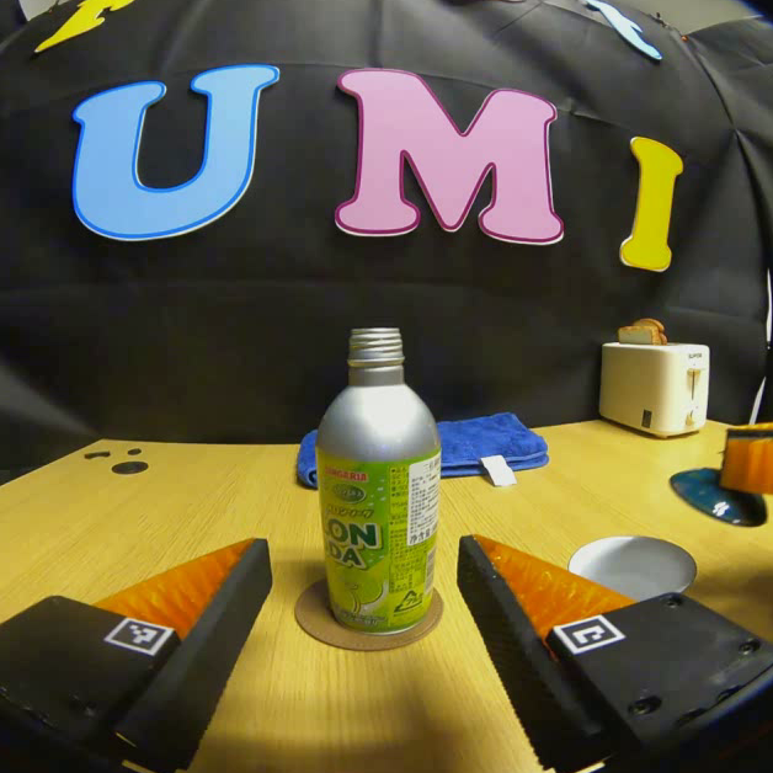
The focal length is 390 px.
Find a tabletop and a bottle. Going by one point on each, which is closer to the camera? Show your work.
Tabletop: at (69, 528), depth ≈ 24.8 cm
Bottle: at (378, 491), depth ≈ 16.0 cm
Comparison: 16.0 < 24.8
Closer to the camera: bottle
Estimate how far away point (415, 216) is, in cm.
49.9
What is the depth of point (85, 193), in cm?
42.7
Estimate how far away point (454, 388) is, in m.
0.575
